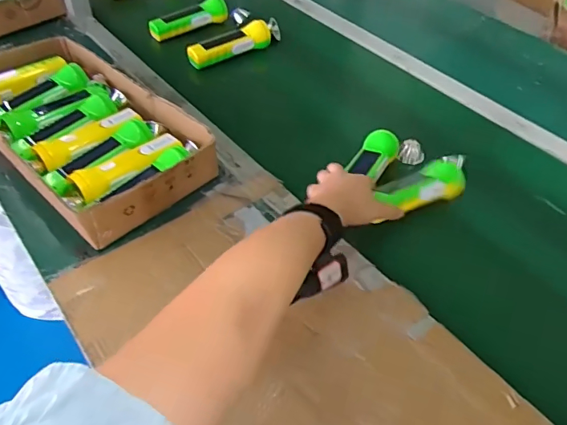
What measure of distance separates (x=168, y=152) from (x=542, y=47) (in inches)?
32.02

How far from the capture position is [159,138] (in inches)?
25.86

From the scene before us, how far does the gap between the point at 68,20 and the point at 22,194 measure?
1.591 ft

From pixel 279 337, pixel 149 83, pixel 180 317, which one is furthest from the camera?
pixel 149 83

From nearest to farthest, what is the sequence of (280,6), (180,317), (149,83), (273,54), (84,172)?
(180,317)
(84,172)
(149,83)
(273,54)
(280,6)

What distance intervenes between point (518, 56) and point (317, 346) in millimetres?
755

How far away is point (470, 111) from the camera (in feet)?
2.749

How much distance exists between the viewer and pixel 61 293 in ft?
1.715

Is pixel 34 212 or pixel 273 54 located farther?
pixel 273 54

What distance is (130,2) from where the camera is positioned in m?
1.092

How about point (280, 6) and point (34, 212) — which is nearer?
point (34, 212)

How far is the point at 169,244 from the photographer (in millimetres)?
586

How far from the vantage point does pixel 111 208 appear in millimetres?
537

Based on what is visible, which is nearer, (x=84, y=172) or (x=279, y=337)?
(x=279, y=337)

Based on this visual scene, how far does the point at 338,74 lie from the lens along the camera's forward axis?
921mm

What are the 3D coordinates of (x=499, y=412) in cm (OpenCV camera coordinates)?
(21.4, 20.0, 46.7)

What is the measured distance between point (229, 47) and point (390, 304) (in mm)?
594

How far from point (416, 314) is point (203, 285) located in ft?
0.987

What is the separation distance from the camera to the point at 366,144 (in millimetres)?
689

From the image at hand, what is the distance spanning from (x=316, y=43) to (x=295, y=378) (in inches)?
27.69

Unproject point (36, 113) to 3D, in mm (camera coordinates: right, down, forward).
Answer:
(-374, -149, 684)

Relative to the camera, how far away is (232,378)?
29.9 cm

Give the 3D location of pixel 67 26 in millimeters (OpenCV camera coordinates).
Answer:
(-452, -387, 953)
